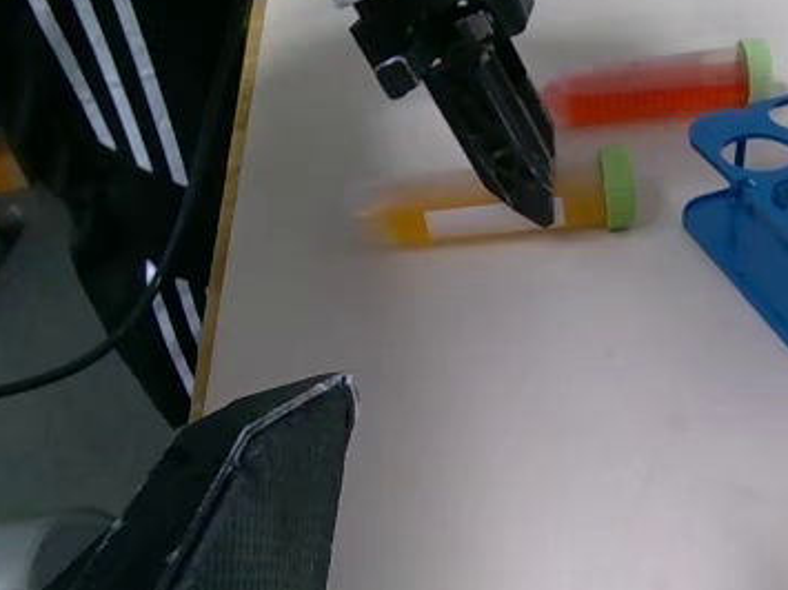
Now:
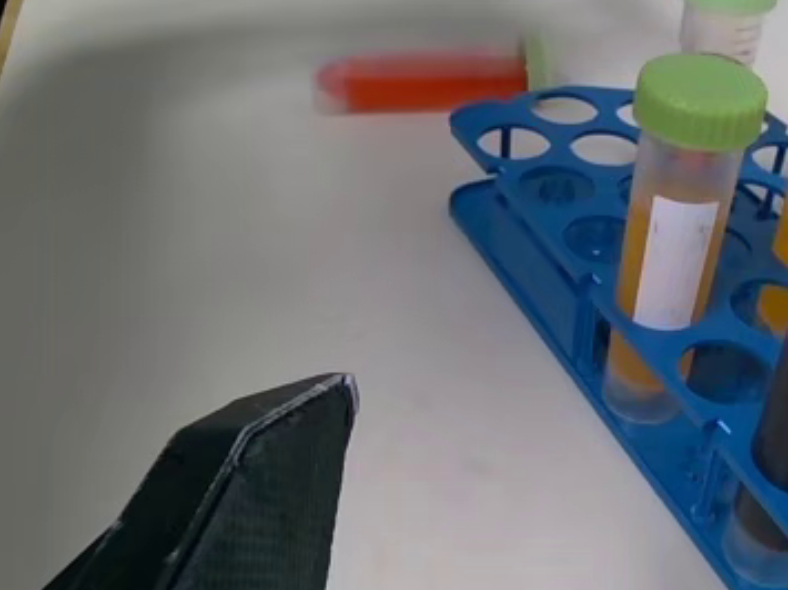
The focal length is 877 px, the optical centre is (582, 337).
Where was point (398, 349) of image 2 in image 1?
[649, 368]
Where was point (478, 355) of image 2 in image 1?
[731, 374]
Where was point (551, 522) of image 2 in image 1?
out of view
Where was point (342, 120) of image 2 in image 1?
[565, 136]
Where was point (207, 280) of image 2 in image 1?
[456, 301]
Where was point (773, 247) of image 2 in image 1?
out of view
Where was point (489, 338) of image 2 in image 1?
[740, 355]
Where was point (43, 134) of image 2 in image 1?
[290, 163]
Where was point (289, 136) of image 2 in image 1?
hidden
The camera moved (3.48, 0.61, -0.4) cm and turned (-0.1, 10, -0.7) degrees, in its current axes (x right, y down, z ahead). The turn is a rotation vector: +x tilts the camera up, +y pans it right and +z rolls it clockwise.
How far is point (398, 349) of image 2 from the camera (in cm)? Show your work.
Same point in image 1: (649, 368)
Lens distortion: small
Without the rotation = (649, 368) rotated by (0.1, -10, 0.7) degrees = (495, 366)
Shift in x = 495 - 398 = 97 px
Pixels from centre = 495 - 582 = -87 px
Depth = (focal length * move right - pixels from centre * move ahead) / shift = (877 * 3.48 - (-87) * (-0.4)) / 97 = (3051.96 - 34.8) / 97 = 3017.16 / 97 = 31.1 cm
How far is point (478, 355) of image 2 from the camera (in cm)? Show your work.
Same point in image 1: (731, 374)
Lens distortion: small
Without the rotation = (731, 374) rotated by (0.1, -10, 0.7) degrees = (576, 373)
Shift in x = 576 - 478 = 98 px
Pixels from centre = 576 - 582 = -6 px
Depth = (focal length * move right - pixels from centre * move ahead) / shift = (877 * 3.48 - (-6) * (-0.4)) / 98 = (3051.96 - 2.4) / 98 = 3049.56 / 98 = 31.1 cm
